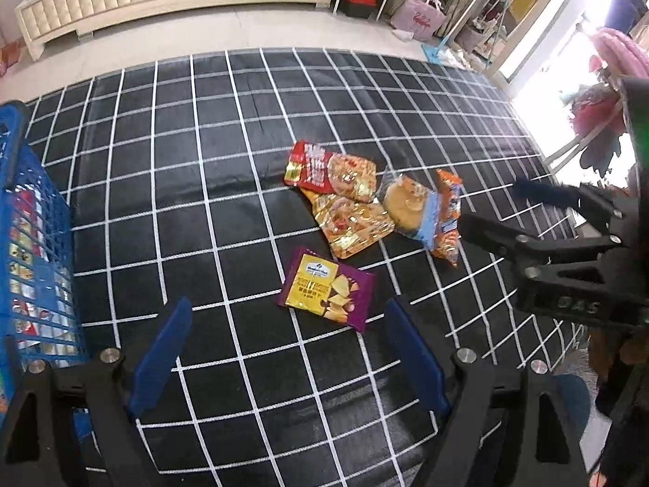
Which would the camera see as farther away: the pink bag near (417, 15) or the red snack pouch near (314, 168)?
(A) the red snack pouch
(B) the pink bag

(B) the pink bag

